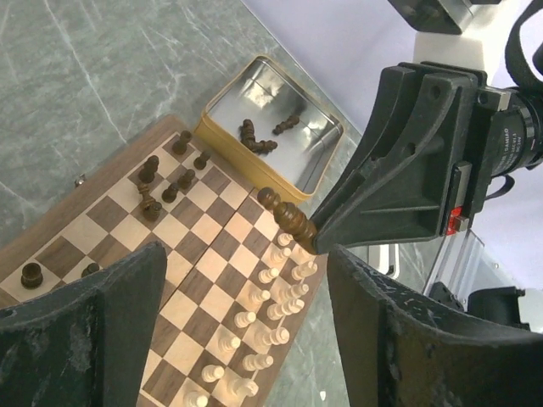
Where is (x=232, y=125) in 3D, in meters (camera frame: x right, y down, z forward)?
(-0.058, -0.115, 0.543)

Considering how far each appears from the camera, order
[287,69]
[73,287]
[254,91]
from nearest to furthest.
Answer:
1. [73,287]
2. [254,91]
3. [287,69]

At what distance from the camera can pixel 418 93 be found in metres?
0.209

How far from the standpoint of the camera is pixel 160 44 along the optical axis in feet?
1.769

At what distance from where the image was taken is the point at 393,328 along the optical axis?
0.253 ft

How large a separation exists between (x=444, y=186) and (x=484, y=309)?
34.6 centimetres

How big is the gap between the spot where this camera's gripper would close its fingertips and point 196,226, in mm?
278

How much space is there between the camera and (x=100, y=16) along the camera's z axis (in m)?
0.502

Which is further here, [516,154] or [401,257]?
[401,257]

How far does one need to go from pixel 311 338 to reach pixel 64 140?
37.8cm

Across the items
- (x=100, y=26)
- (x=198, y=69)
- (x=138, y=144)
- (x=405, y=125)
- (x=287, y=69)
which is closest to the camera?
(x=405, y=125)

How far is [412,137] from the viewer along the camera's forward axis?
0.209 m

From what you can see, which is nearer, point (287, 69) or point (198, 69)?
point (198, 69)

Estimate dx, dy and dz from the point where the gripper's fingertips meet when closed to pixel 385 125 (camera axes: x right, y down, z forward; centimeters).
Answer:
(8.2, -6.7, 8.2)

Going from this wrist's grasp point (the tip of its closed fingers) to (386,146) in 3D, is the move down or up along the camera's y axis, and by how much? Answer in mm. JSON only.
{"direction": "up", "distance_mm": 55}

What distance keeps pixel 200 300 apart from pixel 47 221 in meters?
0.168

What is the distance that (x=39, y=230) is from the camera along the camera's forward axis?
0.331 meters

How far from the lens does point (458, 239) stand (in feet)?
2.383

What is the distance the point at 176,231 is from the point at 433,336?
1.198 ft

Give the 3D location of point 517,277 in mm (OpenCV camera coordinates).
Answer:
(513, 155, 771)

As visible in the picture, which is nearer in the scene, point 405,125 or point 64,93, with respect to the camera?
point 405,125

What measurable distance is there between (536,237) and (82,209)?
775 millimetres

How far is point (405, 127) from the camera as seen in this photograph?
214 millimetres

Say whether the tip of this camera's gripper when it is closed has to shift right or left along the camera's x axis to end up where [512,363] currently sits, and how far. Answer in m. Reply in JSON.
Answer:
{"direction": "right", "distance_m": 0.041}

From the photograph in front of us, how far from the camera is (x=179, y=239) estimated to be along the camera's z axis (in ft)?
1.310

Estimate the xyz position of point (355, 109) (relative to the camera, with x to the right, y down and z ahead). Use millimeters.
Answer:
(170, -191, 754)

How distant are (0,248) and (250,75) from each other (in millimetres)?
422
